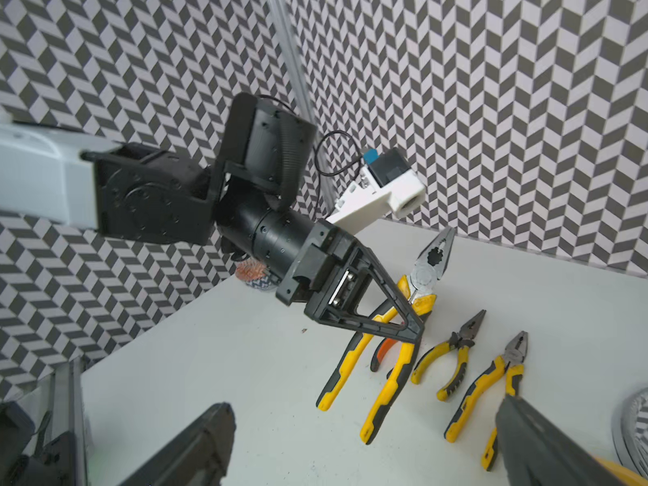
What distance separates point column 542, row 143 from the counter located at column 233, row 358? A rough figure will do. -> Roughly 24 in.
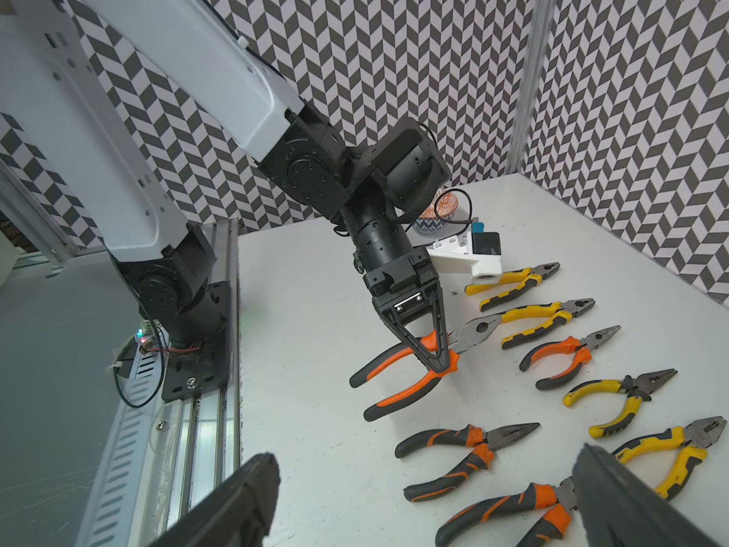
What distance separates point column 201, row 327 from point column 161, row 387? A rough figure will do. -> Roughly 3 in.
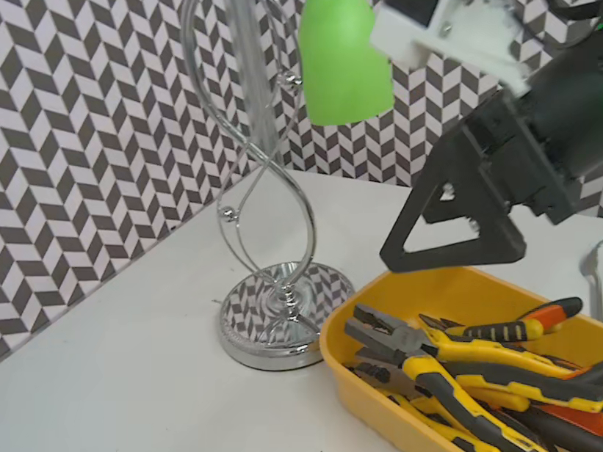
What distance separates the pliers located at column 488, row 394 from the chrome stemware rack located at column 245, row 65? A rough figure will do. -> Roughly 26 in.
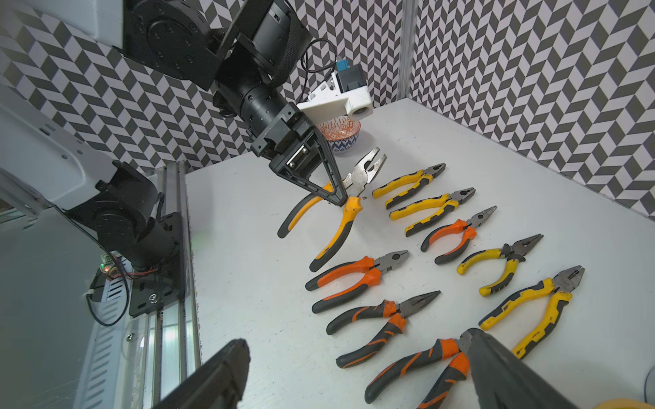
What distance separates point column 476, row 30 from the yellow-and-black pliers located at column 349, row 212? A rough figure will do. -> Roughly 23 in.
